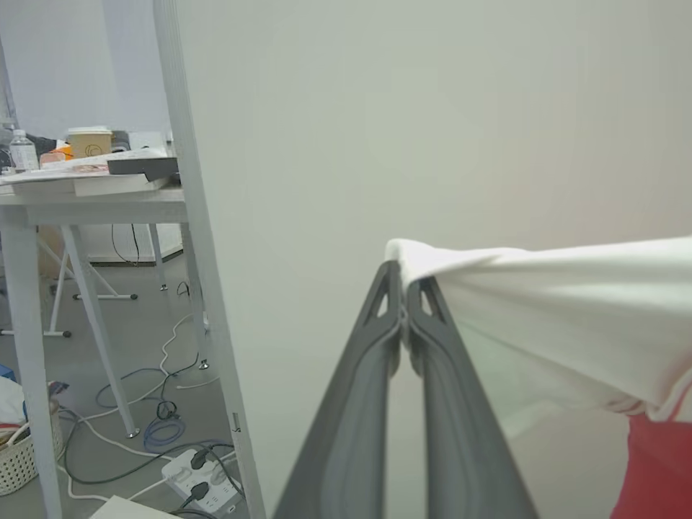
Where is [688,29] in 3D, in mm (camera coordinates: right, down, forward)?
(311, -211, 266)

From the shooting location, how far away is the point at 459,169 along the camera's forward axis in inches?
13.64

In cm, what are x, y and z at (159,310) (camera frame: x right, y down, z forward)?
(-99.3, 27.1, 202.1)

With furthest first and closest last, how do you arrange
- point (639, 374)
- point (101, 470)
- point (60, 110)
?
point (60, 110) > point (101, 470) > point (639, 374)

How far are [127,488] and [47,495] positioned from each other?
17.0 centimetres

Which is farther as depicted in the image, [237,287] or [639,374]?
[237,287]

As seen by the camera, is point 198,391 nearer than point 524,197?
No

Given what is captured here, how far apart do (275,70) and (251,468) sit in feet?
1.781

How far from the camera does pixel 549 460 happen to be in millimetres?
420

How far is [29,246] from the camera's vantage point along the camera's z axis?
70.9 cm

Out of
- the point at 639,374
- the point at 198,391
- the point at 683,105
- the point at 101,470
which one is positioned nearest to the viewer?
the point at 639,374

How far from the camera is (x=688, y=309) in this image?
3.83 inches

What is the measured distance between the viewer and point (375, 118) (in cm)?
35.0

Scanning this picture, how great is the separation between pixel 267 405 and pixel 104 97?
2545 millimetres

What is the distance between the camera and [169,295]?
220.2 centimetres

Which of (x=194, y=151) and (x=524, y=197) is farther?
(x=194, y=151)

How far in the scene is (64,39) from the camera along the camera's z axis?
7.288 ft

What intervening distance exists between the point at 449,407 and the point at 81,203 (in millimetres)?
802

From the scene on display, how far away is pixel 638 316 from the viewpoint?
101 millimetres

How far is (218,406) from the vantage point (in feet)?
4.121

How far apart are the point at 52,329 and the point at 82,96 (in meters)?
1.459

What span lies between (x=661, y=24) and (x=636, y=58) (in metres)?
0.036

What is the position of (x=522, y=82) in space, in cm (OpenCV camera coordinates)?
(16.7, -16.9, 30.9)
